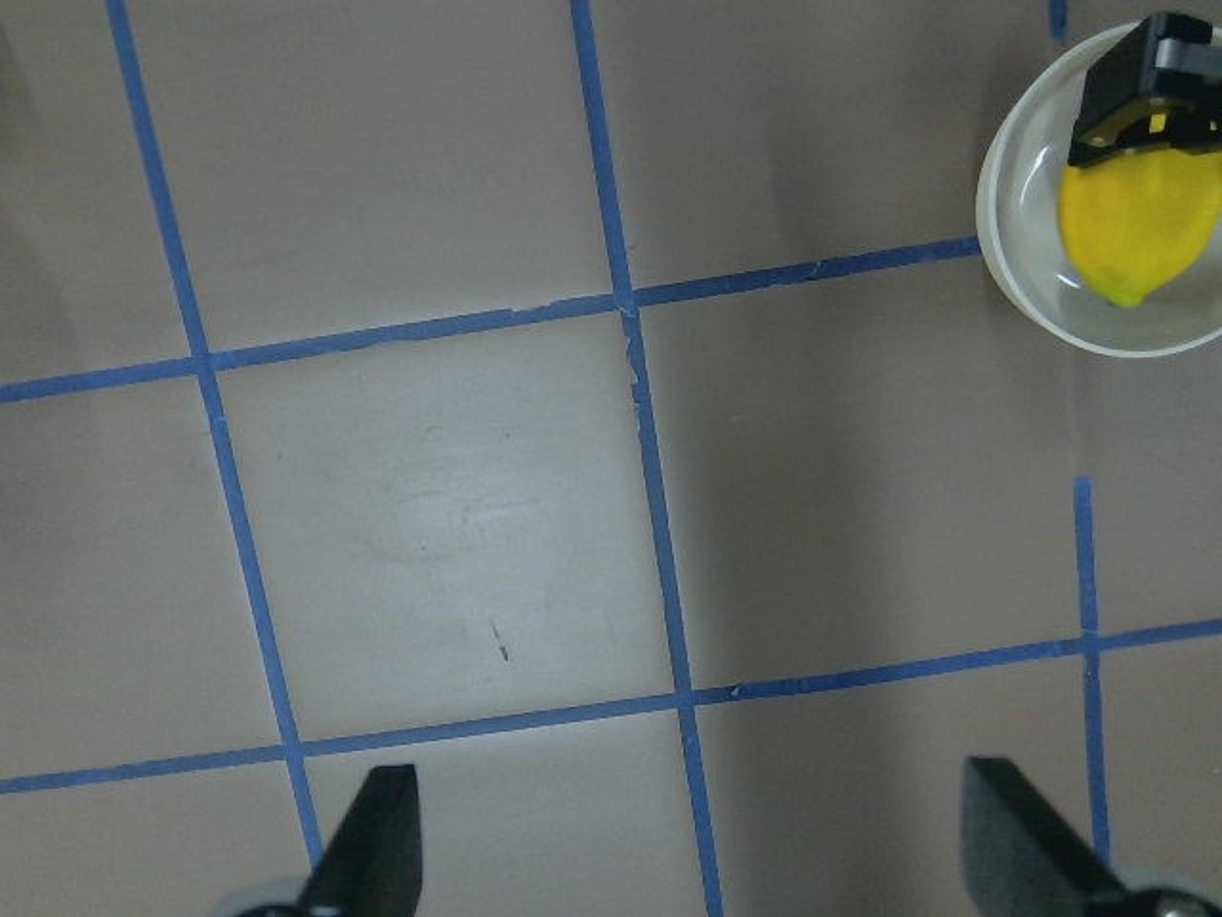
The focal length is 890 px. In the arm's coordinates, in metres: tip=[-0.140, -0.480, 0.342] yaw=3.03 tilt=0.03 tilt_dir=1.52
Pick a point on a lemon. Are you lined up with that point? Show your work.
Lemon: pixel (1138, 214)
Going straight down, the gripper lands at: (641, 476)
Error right in the image ≈ 0.235 m
Error up in the image ≈ 0.132 m
Image right, in the arm's axes = (cos(yaw), sin(yaw)) = (cos(3.03), sin(3.03)) = (-0.994, 0.111)
Image up, in the arm's axes = (-sin(yaw), cos(yaw)) = (-0.111, -0.994)
Move = error right * image right + error up * image up = 0.235 * (-0.994, 0.111) + 0.132 * (-0.111, -0.994) = (-0.248, -0.105) m
New position = tip + move = (-0.140, -0.480) + (-0.248, -0.105) = (-0.388, -0.585) m
Distance to move = sqrt((-0.248)^2 + (-0.105)^2) = 0.269 m
Lined up (within 0.02 m)? 0.269 >= 0.02, so no
